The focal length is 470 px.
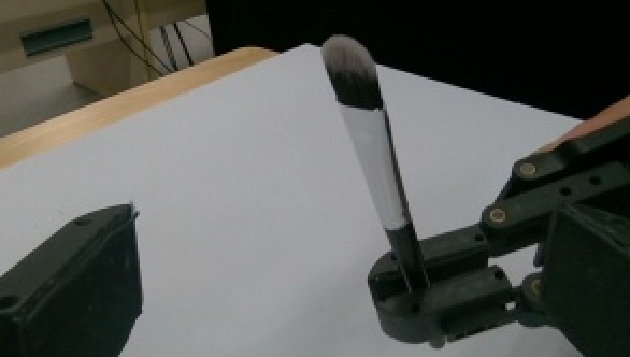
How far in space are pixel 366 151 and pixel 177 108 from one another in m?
0.400

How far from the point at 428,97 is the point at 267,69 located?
0.613ft

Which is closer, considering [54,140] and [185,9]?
[54,140]

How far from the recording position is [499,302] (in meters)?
0.141

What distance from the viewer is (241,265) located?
0.283 meters

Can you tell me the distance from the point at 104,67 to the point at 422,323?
6.257 feet

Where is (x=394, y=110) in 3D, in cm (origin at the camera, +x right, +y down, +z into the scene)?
(7.7, -6.6, 46.4)

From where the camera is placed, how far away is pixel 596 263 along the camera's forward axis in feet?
0.269

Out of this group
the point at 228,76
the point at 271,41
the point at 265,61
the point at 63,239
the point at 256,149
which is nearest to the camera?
the point at 63,239

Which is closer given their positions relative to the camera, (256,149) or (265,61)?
(256,149)

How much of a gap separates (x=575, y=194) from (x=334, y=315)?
0.142 metres

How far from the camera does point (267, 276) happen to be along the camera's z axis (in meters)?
0.276

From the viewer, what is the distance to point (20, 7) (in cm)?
125.5

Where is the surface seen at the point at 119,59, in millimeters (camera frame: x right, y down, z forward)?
(-717, -437, 1680)

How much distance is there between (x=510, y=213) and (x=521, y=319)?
36 millimetres

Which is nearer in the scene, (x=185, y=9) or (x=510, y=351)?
(x=510, y=351)

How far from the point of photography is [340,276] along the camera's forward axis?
27.8cm

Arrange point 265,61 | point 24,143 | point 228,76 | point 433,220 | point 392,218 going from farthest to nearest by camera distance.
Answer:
point 265,61
point 228,76
point 24,143
point 433,220
point 392,218

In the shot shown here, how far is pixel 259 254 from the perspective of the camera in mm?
291

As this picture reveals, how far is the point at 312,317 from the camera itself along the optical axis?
25.2cm

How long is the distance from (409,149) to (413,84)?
0.465 feet

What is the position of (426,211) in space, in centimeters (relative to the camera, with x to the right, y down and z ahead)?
(7.8, 2.4, 33.2)

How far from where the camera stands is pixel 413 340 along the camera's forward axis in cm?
14.5
